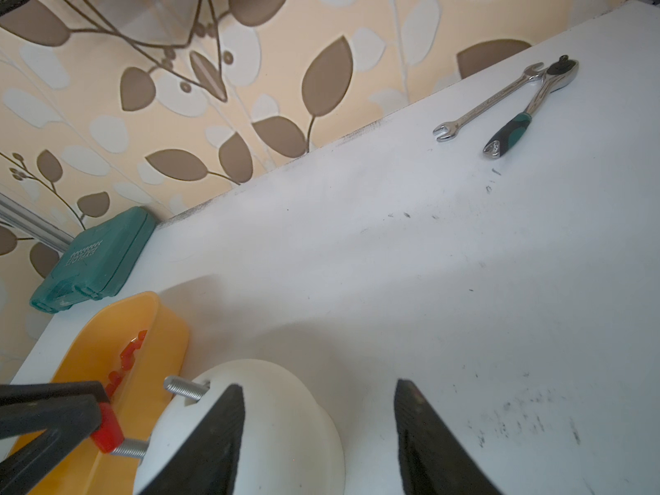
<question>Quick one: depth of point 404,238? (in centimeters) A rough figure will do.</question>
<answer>I'd estimate 31 centimeters.</answer>
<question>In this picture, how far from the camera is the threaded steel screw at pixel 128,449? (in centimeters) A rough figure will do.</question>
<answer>The threaded steel screw at pixel 128,449 sits about 16 centimeters away.</answer>
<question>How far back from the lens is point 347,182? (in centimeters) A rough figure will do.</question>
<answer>41 centimeters.</answer>
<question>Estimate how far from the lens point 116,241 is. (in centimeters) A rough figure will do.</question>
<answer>It's roughly 53 centimeters from the lens.</answer>
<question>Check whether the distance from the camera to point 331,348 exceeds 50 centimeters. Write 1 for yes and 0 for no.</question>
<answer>0</answer>
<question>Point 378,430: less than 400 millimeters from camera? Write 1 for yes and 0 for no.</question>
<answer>1</answer>
